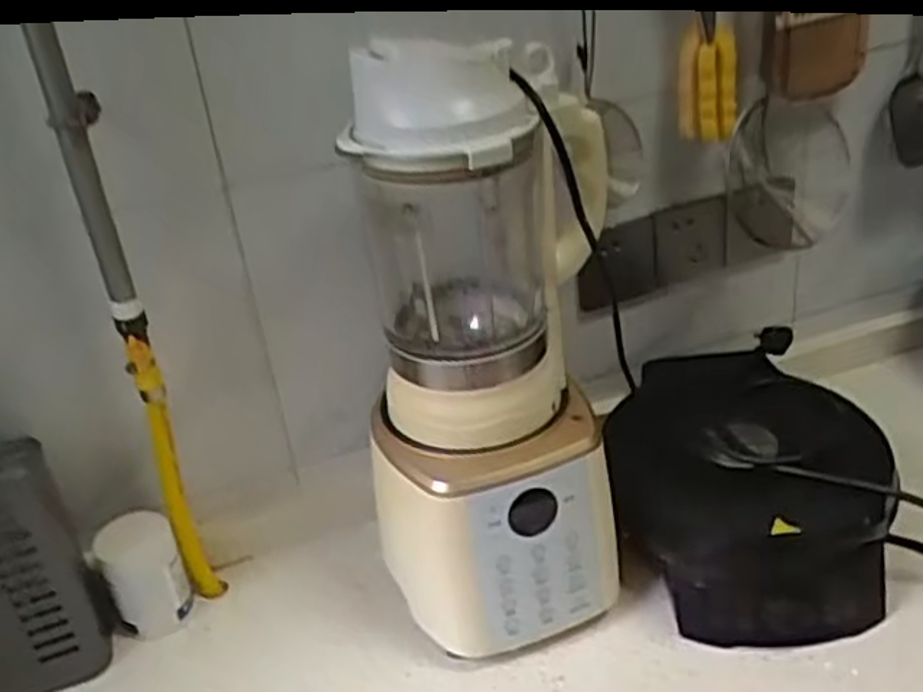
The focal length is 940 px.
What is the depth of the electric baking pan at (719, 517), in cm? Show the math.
Endpoints: (767, 326), (767, 646)
Actual size ≈ 30.8 cm
Size in pixels = 646 - 326 = 320 px
Depth = focal length · actual size / size in pixels = 940 · 30.8 / 320 = 90.5 cm
